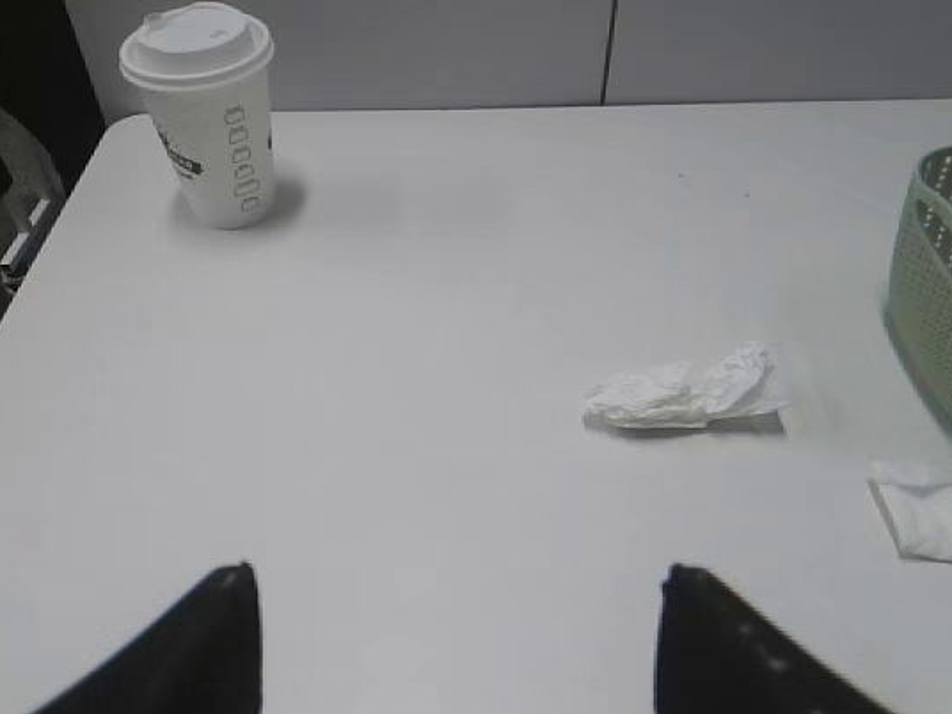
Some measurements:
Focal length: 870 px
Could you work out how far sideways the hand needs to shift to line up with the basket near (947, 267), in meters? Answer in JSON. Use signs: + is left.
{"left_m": -0.244}
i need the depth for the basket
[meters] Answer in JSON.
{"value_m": 0.431}
